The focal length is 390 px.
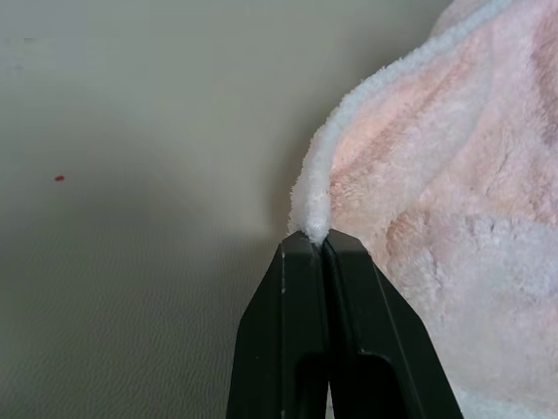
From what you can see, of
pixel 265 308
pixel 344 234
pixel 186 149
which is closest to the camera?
pixel 265 308

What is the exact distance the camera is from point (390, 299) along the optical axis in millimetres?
68

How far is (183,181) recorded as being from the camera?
0.117 meters

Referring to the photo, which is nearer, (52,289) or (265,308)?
(265,308)

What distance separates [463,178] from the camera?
5.02 inches

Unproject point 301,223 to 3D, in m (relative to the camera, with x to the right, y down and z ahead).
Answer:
(0.006, 0.004, 0.095)

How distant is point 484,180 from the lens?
0.428ft

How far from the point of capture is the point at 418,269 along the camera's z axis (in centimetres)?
10.6

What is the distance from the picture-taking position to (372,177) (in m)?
0.111

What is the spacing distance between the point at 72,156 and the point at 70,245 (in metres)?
0.027

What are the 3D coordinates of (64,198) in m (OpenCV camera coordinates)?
(-0.057, -0.003, 0.101)

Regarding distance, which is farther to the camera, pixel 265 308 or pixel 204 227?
pixel 204 227

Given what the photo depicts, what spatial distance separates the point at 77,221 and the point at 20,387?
0.040 m

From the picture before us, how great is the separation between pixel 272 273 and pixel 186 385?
0.127 ft

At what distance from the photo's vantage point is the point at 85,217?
3.97 inches

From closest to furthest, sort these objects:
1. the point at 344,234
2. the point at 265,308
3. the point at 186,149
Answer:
the point at 265,308 → the point at 344,234 → the point at 186,149

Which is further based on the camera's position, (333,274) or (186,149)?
(186,149)

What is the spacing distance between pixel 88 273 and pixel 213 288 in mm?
32

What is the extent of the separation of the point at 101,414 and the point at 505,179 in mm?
140

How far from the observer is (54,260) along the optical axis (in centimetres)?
9.5

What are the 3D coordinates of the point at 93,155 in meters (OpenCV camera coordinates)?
(-0.054, -0.016, 0.111)

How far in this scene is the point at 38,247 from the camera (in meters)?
0.094
